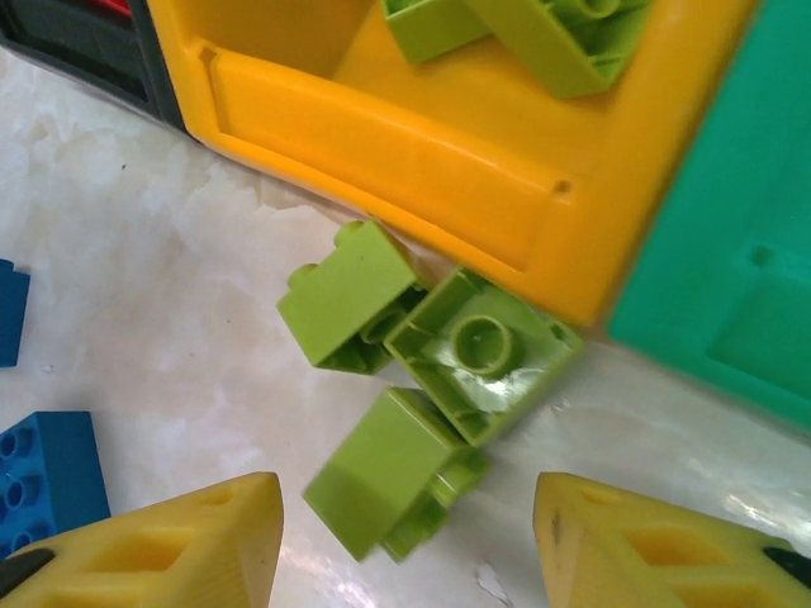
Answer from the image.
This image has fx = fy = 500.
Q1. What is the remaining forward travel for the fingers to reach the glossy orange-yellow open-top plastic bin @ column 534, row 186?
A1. Looks like 0.018 m.

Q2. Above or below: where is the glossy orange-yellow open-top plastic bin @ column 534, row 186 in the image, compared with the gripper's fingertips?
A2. The glossy orange-yellow open-top plastic bin @ column 534, row 186 appears above the gripper's fingertips in the image.

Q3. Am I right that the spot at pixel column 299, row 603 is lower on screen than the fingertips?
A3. Yes.

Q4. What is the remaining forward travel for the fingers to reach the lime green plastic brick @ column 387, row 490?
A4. Looks like 0.007 m.

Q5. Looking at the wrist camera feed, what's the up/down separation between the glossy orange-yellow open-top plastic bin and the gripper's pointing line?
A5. Looks like 0.054 m up.

